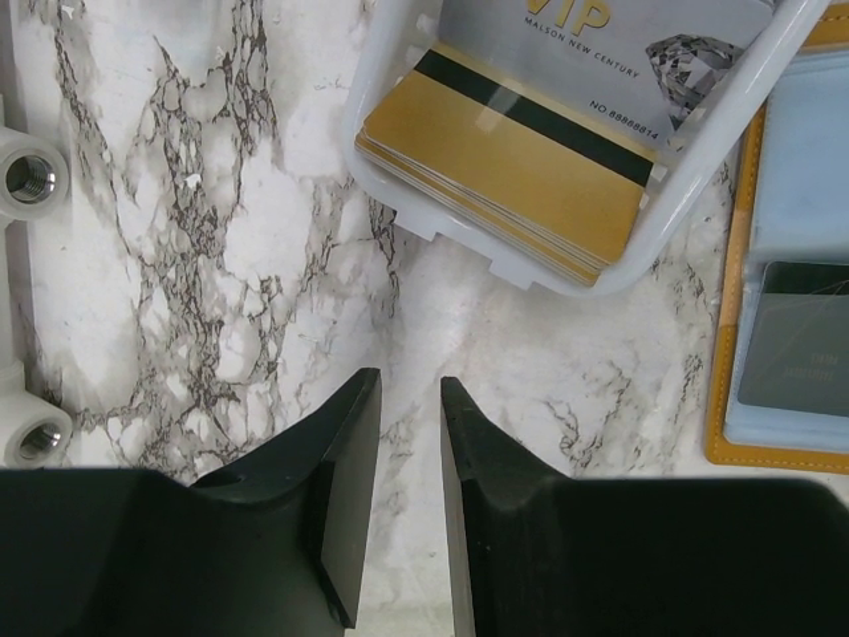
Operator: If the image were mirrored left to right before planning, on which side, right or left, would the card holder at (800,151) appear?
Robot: left
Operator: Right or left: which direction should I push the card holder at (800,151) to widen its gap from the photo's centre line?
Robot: right
